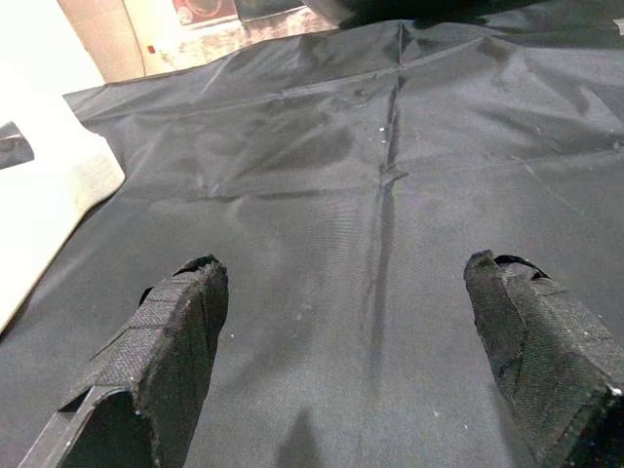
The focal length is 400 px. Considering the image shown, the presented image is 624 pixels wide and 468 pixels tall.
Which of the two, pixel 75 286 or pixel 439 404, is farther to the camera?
pixel 75 286

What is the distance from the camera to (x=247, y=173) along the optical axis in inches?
11.52

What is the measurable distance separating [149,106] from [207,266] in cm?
42.5

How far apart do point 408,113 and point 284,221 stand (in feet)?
0.446

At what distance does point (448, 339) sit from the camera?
0.516ft

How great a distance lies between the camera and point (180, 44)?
879 millimetres

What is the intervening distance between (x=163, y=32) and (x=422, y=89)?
81.3 centimetres

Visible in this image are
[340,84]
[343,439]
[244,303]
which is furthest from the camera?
[340,84]

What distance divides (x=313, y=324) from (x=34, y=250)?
0.644 ft

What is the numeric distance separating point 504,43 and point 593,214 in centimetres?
20.5

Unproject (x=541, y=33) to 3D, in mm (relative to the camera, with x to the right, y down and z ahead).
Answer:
(190, -164, 328)

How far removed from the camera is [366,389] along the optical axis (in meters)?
0.150

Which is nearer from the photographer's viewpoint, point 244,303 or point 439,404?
point 439,404

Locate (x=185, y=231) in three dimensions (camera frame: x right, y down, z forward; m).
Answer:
(-0.083, 0.001, 0.254)

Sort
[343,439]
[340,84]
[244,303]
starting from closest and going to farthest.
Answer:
[343,439]
[244,303]
[340,84]

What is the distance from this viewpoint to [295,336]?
176 mm

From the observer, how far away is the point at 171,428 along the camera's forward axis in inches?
2.78

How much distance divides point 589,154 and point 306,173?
6.54 inches

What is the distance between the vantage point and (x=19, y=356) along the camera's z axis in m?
0.203

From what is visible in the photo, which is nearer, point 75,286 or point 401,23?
point 75,286

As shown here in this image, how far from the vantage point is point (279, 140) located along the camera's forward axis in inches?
12.48

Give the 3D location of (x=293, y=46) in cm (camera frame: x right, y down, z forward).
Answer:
(-2.6, -22.9, 48.9)

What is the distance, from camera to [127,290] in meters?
0.225
